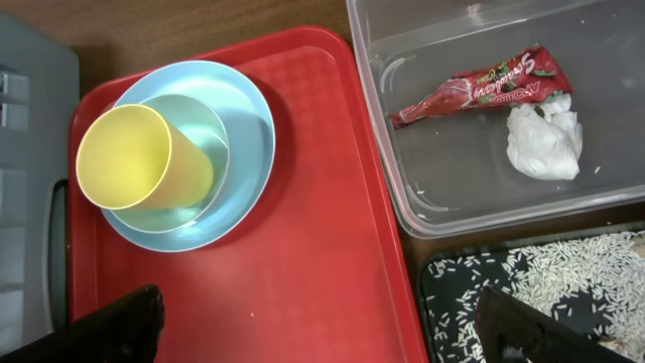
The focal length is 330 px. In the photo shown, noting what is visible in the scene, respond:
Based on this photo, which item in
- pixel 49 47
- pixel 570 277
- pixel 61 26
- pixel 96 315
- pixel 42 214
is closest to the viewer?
pixel 96 315

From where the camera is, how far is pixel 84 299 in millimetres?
297

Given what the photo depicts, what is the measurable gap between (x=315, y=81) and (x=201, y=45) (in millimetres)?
137

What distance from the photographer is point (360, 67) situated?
0.660ft

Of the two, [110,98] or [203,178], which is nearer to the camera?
[203,178]

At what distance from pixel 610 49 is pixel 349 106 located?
22.1 centimetres

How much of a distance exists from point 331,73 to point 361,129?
65 mm

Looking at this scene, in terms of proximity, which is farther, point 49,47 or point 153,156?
point 49,47

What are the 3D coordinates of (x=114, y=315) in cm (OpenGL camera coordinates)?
(-4.6, -3.0, -7.3)

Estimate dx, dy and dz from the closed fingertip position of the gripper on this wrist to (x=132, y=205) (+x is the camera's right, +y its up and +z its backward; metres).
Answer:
(-0.124, 0.018, -0.121)

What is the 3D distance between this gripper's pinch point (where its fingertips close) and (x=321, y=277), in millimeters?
183

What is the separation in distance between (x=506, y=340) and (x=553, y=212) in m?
0.197

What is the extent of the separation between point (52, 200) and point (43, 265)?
0.060 m

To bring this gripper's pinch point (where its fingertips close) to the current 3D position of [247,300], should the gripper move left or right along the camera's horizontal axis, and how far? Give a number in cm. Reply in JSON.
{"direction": "left", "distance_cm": 6.1}

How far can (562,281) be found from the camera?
240 millimetres

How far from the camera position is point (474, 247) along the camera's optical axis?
0.839ft

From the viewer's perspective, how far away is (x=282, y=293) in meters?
0.275

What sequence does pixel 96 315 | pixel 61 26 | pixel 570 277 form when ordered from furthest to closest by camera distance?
pixel 61 26, pixel 570 277, pixel 96 315

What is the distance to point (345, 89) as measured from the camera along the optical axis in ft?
1.001

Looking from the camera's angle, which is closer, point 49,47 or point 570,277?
point 570,277

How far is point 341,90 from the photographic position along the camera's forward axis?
0.305 m

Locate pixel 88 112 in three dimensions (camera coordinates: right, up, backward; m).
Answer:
(-0.241, 0.071, -0.338)

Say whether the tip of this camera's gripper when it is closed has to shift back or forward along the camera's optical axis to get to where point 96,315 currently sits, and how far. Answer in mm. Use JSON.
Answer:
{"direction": "back", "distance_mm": 24}

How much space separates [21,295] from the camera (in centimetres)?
26.3

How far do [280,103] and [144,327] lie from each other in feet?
0.836

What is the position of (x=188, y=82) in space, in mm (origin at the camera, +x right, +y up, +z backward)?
(-130, 98, -325)

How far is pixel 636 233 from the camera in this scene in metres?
0.239
